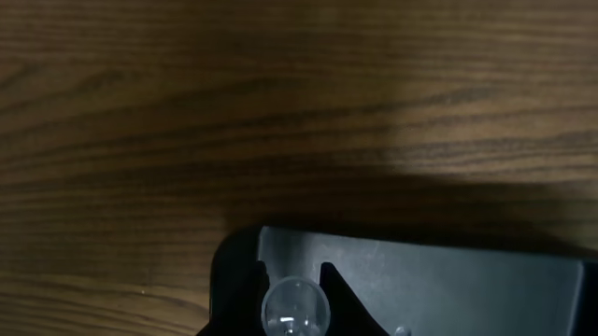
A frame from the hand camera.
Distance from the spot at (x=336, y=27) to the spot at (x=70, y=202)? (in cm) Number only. 17.8
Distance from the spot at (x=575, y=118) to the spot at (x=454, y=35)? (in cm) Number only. 7.0
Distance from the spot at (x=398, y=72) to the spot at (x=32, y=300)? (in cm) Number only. 25.0
